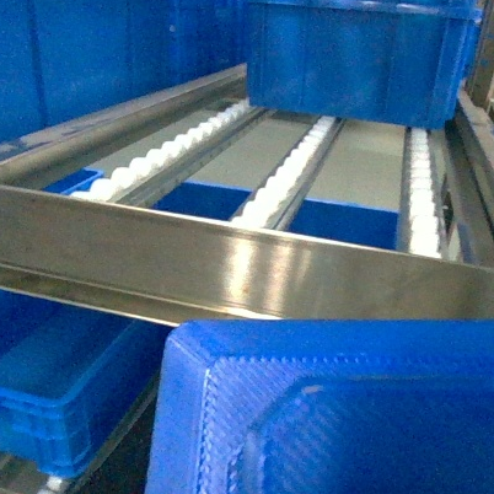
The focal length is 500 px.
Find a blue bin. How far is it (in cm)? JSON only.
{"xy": [358, 42], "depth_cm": 71.4}
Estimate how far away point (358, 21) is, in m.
0.700
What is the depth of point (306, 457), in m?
0.063
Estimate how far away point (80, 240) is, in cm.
36.4
